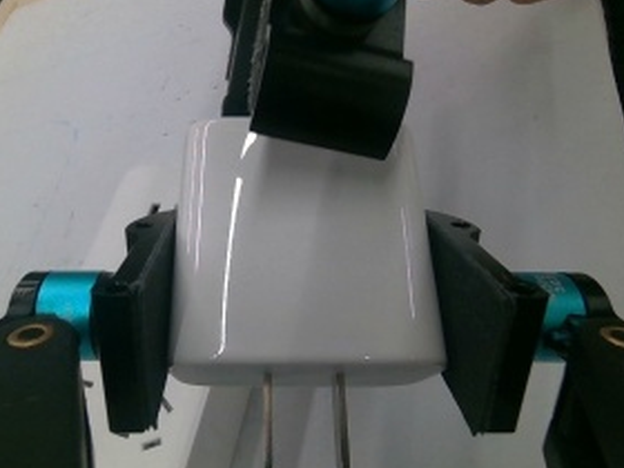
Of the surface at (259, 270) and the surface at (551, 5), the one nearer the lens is the surface at (259, 270).
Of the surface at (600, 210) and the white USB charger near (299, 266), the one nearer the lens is the white USB charger near (299, 266).
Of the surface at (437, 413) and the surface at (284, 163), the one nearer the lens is the surface at (284, 163).
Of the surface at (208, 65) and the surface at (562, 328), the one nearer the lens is the surface at (562, 328).
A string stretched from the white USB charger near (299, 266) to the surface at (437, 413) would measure 4.2 inches.
